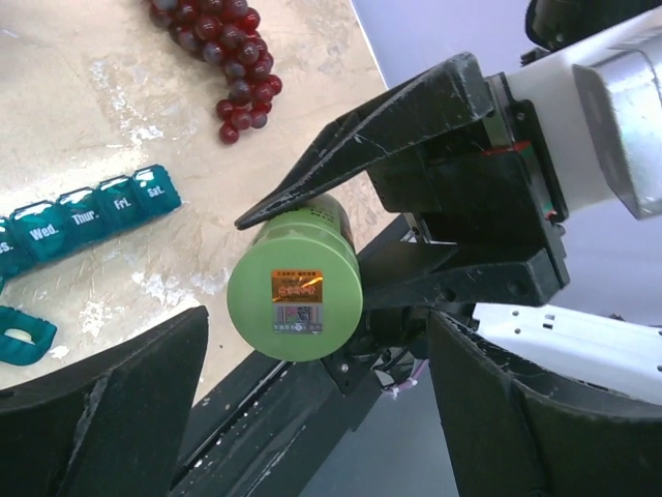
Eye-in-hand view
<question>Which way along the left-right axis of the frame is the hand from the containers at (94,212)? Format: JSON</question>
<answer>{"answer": "right"}</answer>
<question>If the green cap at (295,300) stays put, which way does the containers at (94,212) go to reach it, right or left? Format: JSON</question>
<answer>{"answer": "right"}</answer>
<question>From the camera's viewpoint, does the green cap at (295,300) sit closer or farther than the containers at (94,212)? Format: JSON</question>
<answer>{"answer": "closer"}</answer>
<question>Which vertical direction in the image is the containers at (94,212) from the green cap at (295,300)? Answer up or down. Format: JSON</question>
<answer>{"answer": "up"}</answer>
